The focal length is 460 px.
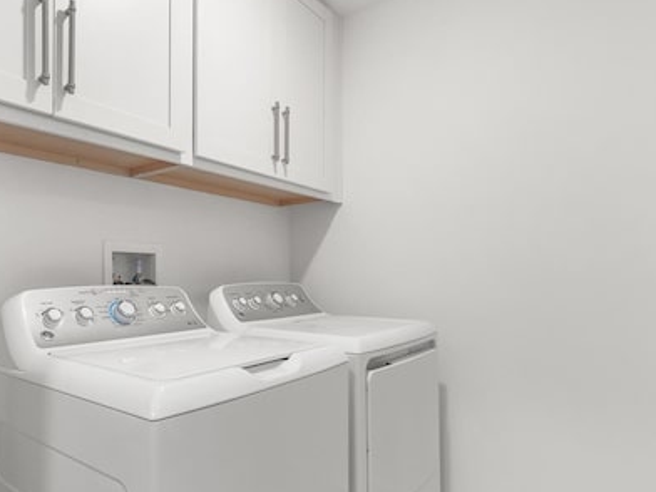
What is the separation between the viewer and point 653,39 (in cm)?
181

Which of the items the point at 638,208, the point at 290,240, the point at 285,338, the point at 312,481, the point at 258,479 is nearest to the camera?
the point at 258,479

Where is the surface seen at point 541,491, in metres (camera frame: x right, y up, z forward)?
(0.80, -0.95, 1.89)

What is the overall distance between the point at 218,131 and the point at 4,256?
32.0 inches

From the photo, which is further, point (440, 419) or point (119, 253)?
point (440, 419)

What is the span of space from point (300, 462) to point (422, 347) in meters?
0.80

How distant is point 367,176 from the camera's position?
2.33m

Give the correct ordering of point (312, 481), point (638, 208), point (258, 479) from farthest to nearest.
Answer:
point (638, 208) > point (312, 481) > point (258, 479)

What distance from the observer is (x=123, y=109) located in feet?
4.14

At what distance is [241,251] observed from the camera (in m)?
2.21

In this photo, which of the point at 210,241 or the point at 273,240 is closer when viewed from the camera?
the point at 210,241

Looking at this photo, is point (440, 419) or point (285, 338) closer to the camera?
point (285, 338)

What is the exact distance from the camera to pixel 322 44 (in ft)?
7.43

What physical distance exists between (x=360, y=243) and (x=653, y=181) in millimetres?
1084

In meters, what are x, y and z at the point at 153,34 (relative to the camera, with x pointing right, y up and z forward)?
(-0.53, 0.64, 1.37)

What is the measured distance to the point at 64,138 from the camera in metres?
1.18

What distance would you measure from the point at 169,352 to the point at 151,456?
1.33ft

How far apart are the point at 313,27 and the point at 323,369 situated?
1.66m

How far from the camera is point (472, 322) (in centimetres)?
206

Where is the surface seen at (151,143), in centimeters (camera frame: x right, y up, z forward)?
(-54, 31, 134)

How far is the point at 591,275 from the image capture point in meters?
1.87

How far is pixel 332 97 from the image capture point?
2.33 meters

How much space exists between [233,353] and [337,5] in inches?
75.1
